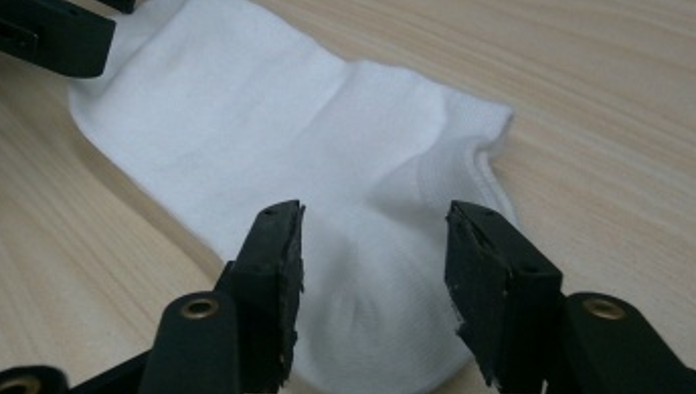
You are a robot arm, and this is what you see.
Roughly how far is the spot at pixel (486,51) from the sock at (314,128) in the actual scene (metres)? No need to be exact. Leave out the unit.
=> 0.08
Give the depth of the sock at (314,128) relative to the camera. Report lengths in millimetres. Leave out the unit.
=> 137
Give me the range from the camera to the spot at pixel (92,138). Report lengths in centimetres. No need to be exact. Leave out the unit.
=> 16
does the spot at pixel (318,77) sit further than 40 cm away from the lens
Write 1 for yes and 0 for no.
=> 0
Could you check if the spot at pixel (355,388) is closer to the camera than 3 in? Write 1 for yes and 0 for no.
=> 0
